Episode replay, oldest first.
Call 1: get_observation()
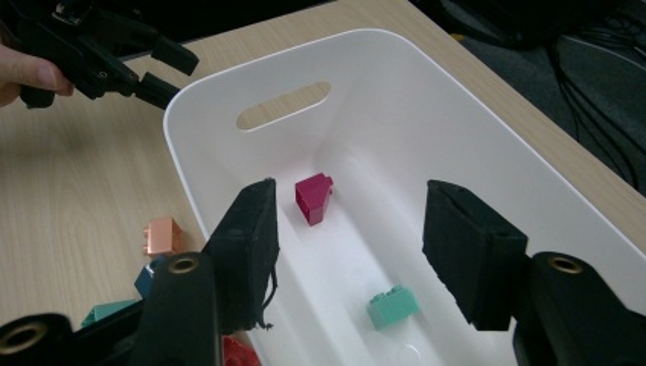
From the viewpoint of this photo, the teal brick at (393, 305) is 9.9 in away.
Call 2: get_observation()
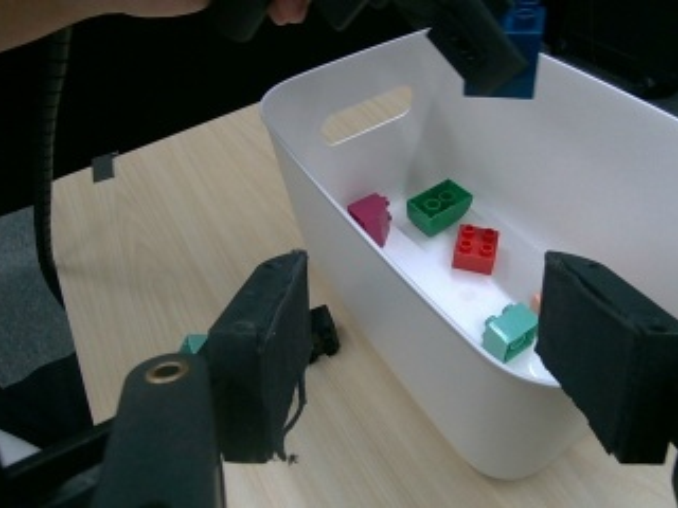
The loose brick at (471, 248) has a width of 1.2 in.
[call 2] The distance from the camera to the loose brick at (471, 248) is 14.1 in.
